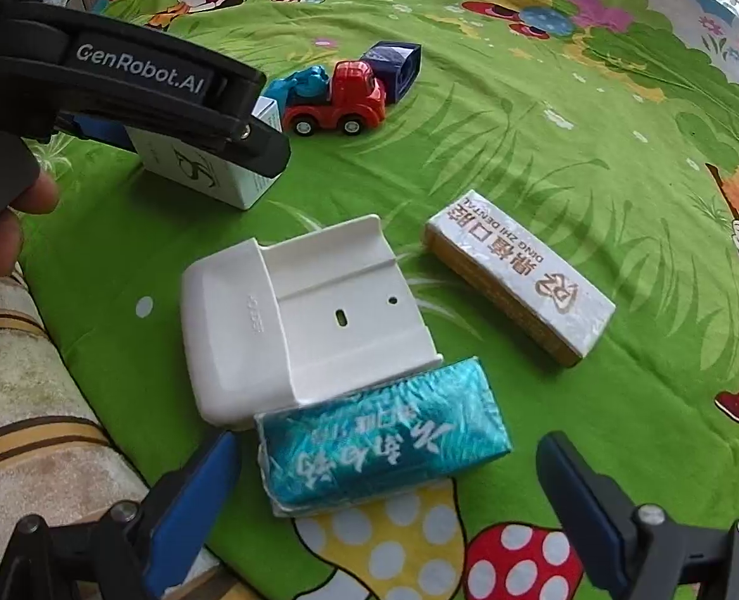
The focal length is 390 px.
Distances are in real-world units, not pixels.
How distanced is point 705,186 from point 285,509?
1.060 feet

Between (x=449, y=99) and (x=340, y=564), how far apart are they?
0.249 metres

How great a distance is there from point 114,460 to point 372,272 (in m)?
0.128

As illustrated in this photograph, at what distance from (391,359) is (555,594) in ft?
0.356

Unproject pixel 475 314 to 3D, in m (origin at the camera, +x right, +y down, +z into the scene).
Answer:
(0.041, 0.006, 0.149)

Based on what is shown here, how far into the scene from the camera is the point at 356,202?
17.6cm

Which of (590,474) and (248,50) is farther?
(248,50)

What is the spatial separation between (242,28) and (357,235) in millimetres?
285

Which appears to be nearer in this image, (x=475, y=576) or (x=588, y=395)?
(x=475, y=576)

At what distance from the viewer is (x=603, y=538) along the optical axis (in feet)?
0.205

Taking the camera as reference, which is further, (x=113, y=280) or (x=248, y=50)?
(x=248, y=50)

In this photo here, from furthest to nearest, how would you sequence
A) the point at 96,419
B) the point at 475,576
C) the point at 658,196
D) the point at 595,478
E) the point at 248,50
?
1. the point at 248,50
2. the point at 658,196
3. the point at 96,419
4. the point at 475,576
5. the point at 595,478

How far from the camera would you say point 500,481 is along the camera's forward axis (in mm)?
119

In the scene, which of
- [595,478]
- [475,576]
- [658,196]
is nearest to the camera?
[595,478]

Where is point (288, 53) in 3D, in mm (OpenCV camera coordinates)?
(-64, -189, 250)

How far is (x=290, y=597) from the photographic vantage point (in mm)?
101

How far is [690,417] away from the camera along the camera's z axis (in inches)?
4.92

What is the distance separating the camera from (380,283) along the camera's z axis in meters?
0.153

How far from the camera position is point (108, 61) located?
0.065 meters

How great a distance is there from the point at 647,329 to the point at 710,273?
0.261 feet

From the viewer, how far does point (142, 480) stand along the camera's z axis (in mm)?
121

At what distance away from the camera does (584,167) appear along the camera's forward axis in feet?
0.631

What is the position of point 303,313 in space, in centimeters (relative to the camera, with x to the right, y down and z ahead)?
(-2.5, 0.5, 14.8)
